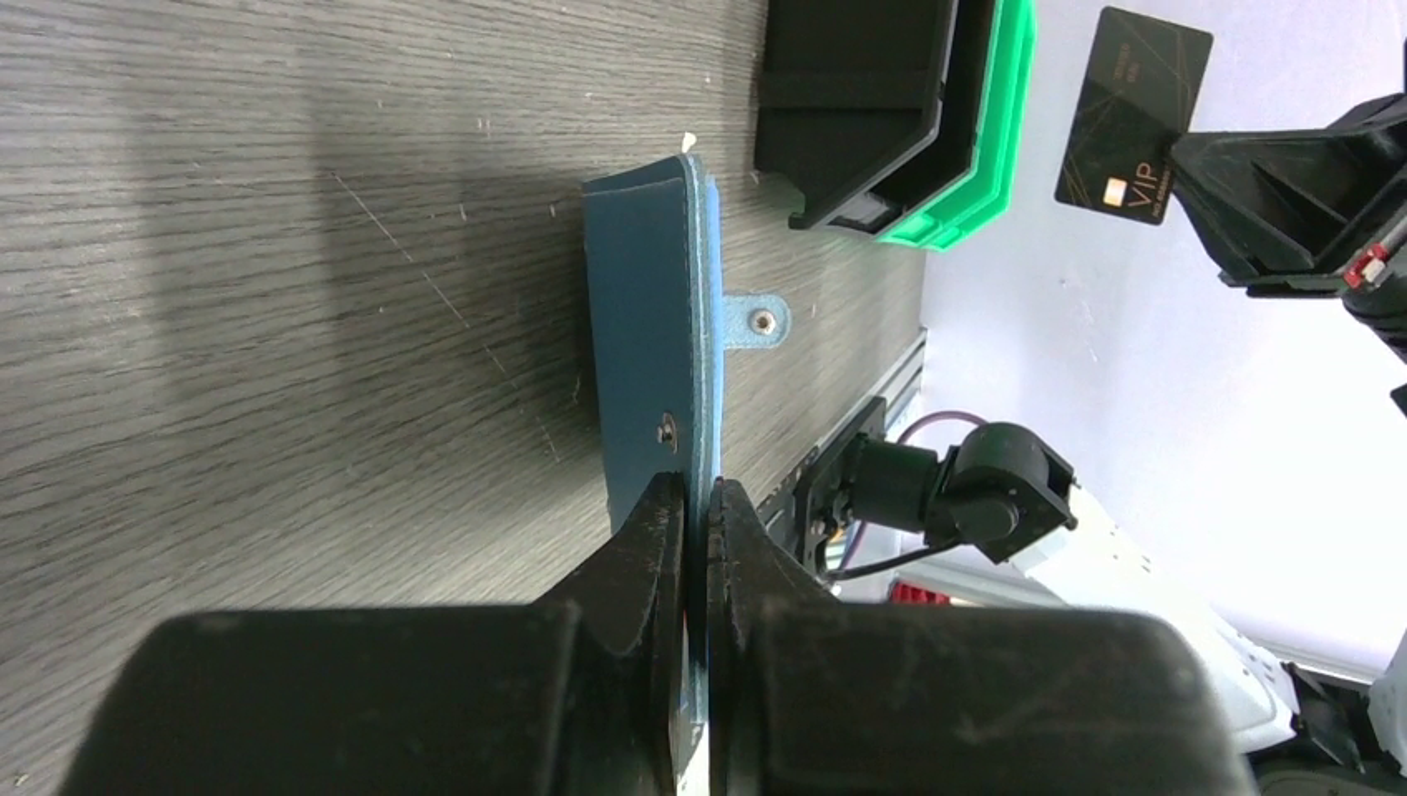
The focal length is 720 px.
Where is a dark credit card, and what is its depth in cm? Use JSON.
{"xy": [1150, 53], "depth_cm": 30.7}
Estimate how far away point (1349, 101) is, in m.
0.562
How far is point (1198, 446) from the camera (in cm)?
69.4
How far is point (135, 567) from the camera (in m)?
0.122
